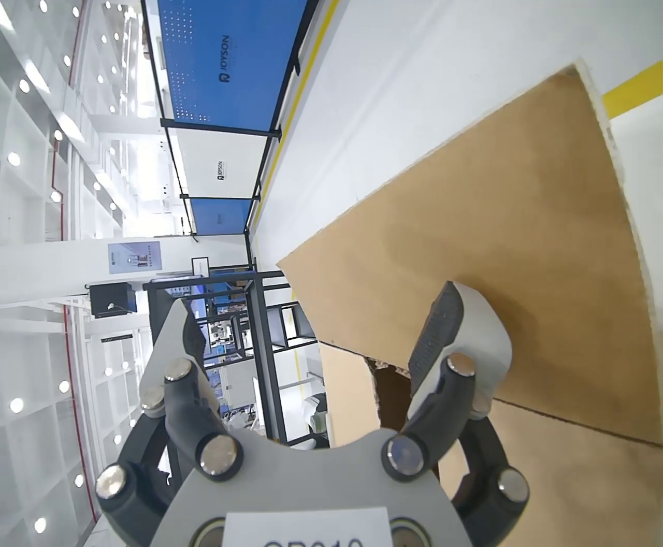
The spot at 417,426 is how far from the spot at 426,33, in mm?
~1501 millimeters
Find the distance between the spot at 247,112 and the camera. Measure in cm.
~236.9 centimeters
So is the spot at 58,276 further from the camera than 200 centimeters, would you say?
yep
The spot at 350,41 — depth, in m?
~1.470 meters
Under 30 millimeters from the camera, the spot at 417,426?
nope
